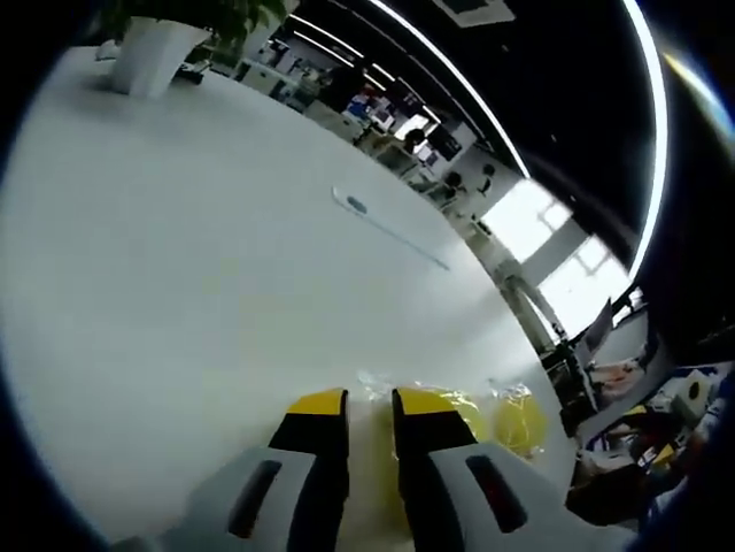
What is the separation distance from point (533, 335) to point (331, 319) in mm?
2160

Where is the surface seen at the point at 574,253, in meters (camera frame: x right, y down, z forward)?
(4.029, -0.441, 3.567)

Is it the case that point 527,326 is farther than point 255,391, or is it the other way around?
point 527,326

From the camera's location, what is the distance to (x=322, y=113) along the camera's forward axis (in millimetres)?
2175

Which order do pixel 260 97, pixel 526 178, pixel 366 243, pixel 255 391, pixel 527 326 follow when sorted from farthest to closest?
pixel 526 178
pixel 527 326
pixel 260 97
pixel 366 243
pixel 255 391

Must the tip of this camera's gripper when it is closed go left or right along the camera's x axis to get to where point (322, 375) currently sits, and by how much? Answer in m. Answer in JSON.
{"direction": "left", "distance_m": 0.028}

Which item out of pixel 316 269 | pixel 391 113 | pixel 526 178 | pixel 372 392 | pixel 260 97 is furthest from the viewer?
pixel 526 178

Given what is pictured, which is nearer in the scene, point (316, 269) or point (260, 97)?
point (316, 269)

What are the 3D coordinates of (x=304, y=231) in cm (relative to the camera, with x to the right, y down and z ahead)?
(-6.7, -4.4, 23.4)

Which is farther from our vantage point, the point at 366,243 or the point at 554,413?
the point at 554,413

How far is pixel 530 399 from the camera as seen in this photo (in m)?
0.23

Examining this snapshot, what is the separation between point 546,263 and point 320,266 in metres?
5.20

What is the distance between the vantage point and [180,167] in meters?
0.16

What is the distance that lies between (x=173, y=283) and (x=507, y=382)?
43.4 cm

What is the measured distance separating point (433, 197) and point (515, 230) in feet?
9.43

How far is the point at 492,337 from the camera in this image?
16.29 inches

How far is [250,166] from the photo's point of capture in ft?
0.81

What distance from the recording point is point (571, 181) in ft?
10.38

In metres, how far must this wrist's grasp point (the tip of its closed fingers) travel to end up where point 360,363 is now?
0.05

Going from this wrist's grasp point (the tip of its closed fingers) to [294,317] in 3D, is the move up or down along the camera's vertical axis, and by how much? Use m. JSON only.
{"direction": "up", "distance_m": 0.022}

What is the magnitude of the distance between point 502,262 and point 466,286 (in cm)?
464.7

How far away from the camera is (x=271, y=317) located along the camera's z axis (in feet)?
0.47

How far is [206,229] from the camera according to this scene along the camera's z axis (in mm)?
147

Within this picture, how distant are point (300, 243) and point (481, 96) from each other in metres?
4.74

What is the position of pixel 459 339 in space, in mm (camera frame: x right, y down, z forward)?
(119, 87, 307)

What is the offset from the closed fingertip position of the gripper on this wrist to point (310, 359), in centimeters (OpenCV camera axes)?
(-3.6, 0.2, 1.9)

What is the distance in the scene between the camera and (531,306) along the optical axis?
1.86 metres
